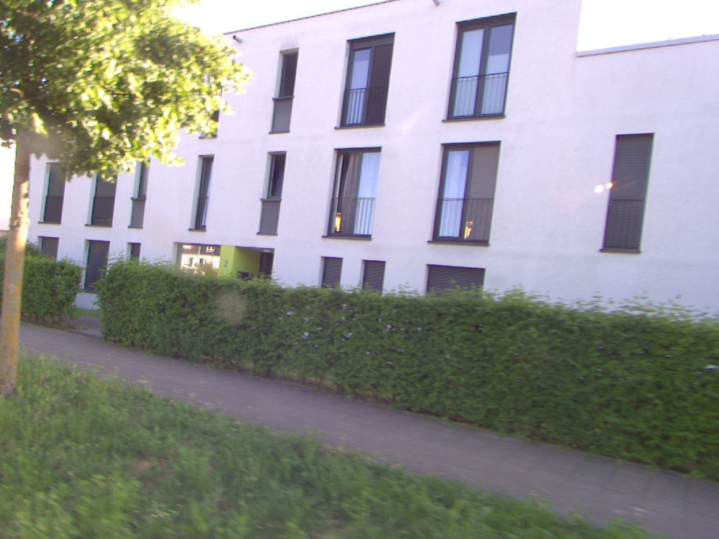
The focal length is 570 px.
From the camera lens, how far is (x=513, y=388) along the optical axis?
6.96 m

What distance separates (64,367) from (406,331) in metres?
4.62

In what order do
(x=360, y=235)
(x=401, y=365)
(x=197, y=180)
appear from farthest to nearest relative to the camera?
(x=197, y=180) → (x=360, y=235) → (x=401, y=365)

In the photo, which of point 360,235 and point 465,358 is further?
point 360,235

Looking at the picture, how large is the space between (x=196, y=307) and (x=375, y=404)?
374 cm

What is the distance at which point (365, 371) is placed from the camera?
8040 millimetres

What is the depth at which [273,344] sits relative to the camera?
889cm

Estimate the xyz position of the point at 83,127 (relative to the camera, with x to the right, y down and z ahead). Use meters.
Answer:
(-2.28, -1.14, 4.60)

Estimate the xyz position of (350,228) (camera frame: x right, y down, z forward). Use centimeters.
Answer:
(-26, -103, 1548)

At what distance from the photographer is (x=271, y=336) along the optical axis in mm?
8914

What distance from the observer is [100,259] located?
19983 mm

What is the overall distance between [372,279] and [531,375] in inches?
330

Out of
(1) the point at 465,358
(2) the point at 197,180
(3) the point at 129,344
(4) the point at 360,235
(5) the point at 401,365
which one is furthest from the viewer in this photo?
(2) the point at 197,180

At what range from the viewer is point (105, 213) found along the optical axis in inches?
791

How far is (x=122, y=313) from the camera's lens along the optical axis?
10700 millimetres

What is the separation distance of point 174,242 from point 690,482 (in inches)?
617

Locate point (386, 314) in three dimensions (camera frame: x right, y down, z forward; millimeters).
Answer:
(354, 600, 7873)

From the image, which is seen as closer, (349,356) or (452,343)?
(452,343)

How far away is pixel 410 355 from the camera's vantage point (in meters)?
7.76

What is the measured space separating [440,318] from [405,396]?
1.14 meters

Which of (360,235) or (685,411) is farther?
(360,235)

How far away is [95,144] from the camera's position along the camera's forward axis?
15.6 ft

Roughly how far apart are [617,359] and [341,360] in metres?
3.52
